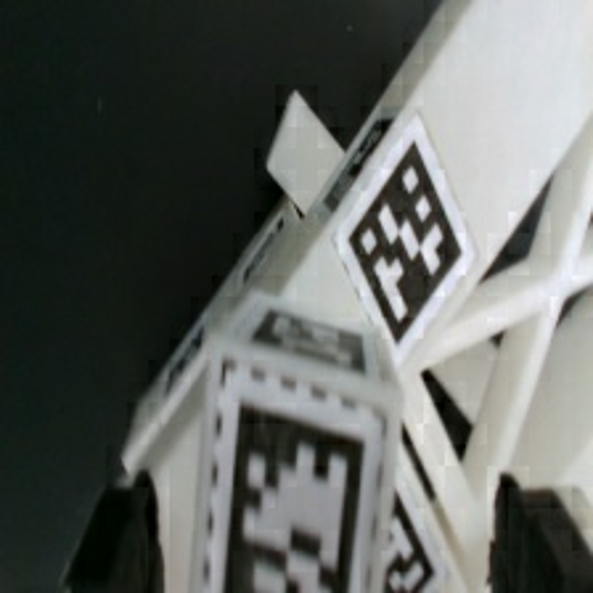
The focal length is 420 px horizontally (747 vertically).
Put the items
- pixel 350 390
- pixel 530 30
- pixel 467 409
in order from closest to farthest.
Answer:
pixel 350 390
pixel 530 30
pixel 467 409

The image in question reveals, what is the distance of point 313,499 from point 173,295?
14.8 cm

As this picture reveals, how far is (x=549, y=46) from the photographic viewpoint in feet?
0.33

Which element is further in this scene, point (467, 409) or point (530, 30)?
point (467, 409)

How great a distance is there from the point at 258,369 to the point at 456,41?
6.7 centimetres

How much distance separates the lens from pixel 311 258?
10.1cm

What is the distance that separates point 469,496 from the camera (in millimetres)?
122

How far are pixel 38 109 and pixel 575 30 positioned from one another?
20.0 centimetres

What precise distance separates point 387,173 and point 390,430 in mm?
46

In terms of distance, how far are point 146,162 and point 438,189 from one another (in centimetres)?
13.8

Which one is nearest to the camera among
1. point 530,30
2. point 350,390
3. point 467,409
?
point 350,390

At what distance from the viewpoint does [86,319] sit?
197 mm

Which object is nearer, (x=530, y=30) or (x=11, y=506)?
(x=530, y=30)

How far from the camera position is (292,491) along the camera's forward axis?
0.07m

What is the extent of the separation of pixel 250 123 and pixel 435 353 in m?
0.11

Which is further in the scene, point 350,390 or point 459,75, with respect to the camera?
point 459,75

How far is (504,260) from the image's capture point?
0.21 m

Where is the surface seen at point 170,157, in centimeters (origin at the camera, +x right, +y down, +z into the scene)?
(-6.0, -3.5, 19.2)

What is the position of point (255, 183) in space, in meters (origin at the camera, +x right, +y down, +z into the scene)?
(-0.021, -0.029, 0.196)

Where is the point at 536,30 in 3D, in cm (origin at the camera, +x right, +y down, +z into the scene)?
(5.5, -3.4, 9.8)

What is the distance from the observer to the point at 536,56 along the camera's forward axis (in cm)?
9.9

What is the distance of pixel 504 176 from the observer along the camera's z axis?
10.3cm

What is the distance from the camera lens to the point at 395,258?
103 millimetres
